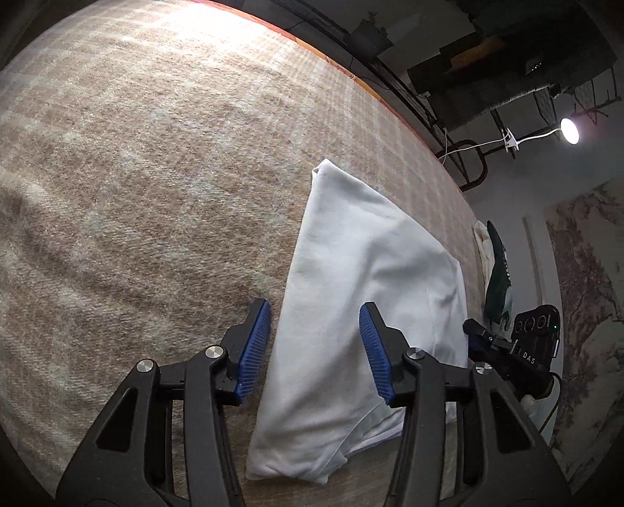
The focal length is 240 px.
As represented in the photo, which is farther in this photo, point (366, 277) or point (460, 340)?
point (460, 340)

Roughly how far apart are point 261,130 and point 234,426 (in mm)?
186

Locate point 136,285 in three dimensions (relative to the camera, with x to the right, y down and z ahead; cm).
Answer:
(-8.1, 1.8, 8.8)

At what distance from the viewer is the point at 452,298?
231mm

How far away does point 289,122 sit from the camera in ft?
0.58

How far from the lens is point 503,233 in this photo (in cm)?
111.5

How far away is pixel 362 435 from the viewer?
12.3 centimetres

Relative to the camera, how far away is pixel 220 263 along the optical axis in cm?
11.7

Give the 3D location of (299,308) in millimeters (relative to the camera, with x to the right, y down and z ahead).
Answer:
(-8, 34, 131)

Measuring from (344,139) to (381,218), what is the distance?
0.285 feet

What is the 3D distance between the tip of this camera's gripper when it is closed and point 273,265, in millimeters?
33

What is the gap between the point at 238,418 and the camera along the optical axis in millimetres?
96

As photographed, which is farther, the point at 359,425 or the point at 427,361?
the point at 359,425

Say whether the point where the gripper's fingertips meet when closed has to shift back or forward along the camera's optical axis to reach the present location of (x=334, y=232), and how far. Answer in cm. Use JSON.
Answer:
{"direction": "forward", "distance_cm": 3.1}

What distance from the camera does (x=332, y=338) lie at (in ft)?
0.43

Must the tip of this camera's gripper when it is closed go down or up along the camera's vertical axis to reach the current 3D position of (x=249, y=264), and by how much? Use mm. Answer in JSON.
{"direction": "up", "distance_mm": 25}

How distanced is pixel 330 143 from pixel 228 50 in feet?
0.46

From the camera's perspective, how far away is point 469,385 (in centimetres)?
6.1

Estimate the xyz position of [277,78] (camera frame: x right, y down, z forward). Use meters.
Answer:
(-0.034, -0.160, 0.185)

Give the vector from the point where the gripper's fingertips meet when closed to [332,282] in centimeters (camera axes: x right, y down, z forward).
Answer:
(1.2, -1.3, 1.5)

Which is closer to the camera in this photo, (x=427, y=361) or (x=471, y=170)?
(x=427, y=361)

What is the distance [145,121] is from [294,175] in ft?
0.36

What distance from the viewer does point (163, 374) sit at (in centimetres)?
6.6

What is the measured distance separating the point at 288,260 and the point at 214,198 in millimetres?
56

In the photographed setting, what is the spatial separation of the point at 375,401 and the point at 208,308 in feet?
0.41

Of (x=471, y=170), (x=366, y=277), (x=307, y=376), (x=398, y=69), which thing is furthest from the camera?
(x=471, y=170)

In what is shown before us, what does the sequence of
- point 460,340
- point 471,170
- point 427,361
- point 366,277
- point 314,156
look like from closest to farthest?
point 427,361 < point 366,277 < point 314,156 < point 460,340 < point 471,170
